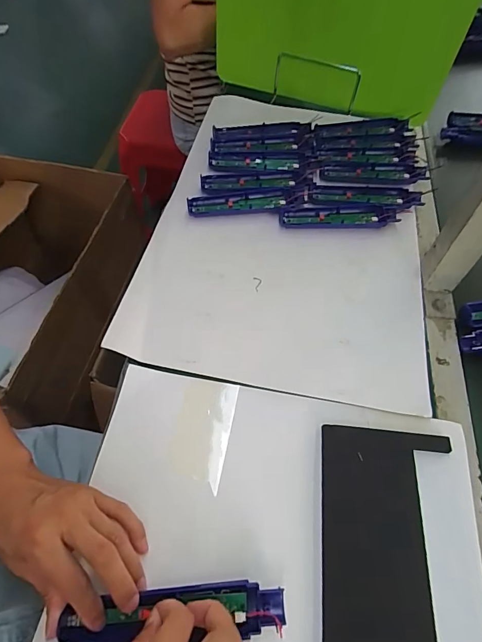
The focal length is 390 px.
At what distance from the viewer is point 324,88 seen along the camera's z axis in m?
0.748

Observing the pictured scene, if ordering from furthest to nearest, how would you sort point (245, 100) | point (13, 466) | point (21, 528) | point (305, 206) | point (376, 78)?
point (376, 78) → point (245, 100) → point (305, 206) → point (13, 466) → point (21, 528)

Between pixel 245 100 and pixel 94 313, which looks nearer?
pixel 245 100

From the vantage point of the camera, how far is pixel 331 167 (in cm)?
63.3

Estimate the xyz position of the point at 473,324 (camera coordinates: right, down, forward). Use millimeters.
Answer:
(300, 4, 495)

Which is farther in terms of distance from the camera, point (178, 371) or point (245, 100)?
point (245, 100)

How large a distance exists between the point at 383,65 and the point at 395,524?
45.07 inches

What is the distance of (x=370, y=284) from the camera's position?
500 mm

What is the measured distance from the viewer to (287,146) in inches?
25.42

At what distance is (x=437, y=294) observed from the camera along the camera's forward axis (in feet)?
1.698

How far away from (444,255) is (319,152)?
29.3cm

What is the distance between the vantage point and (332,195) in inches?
23.40

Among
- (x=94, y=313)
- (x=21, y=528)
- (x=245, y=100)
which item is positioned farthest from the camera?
(x=94, y=313)

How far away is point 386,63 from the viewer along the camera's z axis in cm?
105.0

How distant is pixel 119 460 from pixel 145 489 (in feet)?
0.124

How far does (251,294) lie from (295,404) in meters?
0.153

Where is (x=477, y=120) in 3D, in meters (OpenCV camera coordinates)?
(0.462, -0.392, 0.753)

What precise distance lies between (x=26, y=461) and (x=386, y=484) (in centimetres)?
34.4

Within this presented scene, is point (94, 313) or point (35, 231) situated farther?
point (35, 231)

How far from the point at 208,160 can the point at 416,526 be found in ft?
1.836

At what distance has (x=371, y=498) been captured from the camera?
379 mm

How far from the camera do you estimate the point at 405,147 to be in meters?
0.668

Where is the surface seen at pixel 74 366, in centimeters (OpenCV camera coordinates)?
(-35.8, 10.0, 84.5)
